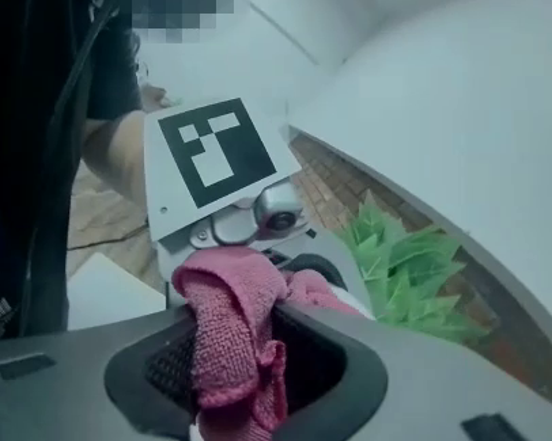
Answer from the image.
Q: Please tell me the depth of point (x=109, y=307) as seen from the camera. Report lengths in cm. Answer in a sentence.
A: In this image, the depth of point (x=109, y=307) is roughly 43.2 cm.
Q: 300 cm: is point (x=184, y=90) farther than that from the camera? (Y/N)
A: N
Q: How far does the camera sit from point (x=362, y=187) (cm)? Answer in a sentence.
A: The camera is separated from point (x=362, y=187) by 80.3 cm.
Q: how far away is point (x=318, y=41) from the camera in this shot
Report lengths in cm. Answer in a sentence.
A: In camera coordinates, point (x=318, y=41) has a depth of 176.2 cm.
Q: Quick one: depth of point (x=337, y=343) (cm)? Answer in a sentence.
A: By my estimate, point (x=337, y=343) is 6.8 cm from the camera.
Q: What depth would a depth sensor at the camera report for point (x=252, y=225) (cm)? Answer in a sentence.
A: By my estimate, point (x=252, y=225) is 11.1 cm from the camera.
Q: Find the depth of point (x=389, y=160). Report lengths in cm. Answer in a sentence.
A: The depth of point (x=389, y=160) is 54.0 cm.
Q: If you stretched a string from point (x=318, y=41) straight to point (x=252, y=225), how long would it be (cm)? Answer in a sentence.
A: A straight line from point (x=318, y=41) to point (x=252, y=225) would be 259.8 cm long.
